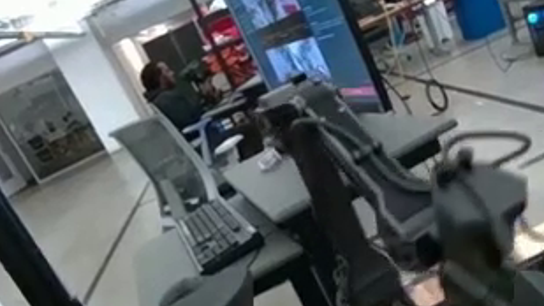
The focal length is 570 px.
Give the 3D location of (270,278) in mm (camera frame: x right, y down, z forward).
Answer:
(-2, 258, 1161)

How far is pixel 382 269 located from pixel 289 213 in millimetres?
459

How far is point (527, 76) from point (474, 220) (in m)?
5.048

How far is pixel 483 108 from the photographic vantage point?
4.703 m

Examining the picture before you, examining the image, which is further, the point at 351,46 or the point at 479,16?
the point at 479,16

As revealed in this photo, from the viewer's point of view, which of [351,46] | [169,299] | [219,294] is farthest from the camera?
[169,299]

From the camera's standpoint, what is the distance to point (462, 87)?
208.09 inches

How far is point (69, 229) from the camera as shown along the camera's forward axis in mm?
5311

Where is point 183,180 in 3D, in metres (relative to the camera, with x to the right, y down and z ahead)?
(-0.501, 0.164, 3.386)

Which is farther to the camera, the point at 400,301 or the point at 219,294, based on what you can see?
the point at 400,301

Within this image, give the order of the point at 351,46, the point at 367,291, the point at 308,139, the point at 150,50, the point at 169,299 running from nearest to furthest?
1. the point at 308,139
2. the point at 367,291
3. the point at 351,46
4. the point at 169,299
5. the point at 150,50

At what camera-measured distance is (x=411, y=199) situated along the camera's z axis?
1.680 feet

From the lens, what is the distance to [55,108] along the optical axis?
5.708m

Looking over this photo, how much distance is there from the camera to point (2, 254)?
2.279 ft

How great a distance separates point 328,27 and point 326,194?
0.509 m

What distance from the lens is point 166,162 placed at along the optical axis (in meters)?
3.390

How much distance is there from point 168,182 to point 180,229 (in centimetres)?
186.8

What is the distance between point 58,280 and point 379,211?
428 millimetres

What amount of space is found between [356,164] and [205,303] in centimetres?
48.8

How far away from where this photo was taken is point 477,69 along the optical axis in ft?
18.197

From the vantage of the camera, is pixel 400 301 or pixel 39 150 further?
pixel 39 150

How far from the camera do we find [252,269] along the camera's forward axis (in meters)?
1.175

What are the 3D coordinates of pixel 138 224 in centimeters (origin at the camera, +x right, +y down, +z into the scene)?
(-112.6, 61.6, 497.7)
